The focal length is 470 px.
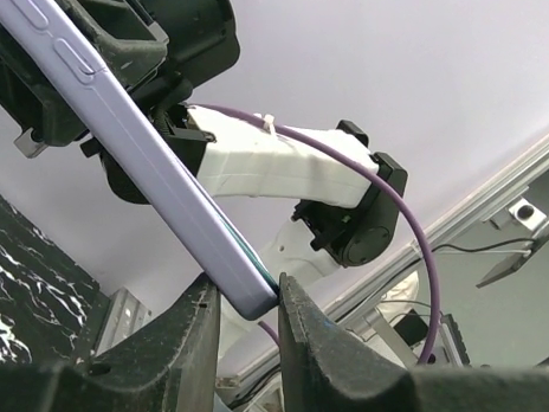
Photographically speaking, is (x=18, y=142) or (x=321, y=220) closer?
(x=18, y=142)

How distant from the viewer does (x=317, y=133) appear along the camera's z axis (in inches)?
16.88

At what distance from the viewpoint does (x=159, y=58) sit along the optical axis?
18.8cm

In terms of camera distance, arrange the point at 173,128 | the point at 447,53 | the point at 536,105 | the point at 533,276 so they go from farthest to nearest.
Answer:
the point at 533,276 → the point at 536,105 → the point at 447,53 → the point at 173,128

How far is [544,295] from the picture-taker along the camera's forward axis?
3.08 m

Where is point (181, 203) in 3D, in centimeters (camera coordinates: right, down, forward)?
(-2.4, -0.1, 11.7)

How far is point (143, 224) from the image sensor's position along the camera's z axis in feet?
2.53

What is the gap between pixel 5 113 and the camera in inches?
26.89

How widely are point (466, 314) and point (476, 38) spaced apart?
9.742 ft

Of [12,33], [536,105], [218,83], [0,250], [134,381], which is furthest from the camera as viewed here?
[536,105]

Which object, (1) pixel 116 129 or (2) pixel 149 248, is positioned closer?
(1) pixel 116 129

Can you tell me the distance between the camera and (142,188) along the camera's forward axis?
0.379 feet

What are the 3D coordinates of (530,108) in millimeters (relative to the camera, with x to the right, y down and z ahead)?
(443, -169, 825)

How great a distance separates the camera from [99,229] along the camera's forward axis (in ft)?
2.50

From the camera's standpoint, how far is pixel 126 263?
794 mm

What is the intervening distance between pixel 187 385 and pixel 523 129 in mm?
900

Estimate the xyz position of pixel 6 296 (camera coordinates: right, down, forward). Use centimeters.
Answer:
(-32.7, 11.0, 54.2)

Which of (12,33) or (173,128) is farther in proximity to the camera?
(173,128)

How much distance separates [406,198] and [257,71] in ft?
1.15

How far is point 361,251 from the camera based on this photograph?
47.9 centimetres

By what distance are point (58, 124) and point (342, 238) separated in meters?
0.34

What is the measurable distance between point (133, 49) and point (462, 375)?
155 mm

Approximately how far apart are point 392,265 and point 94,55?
2.594 feet
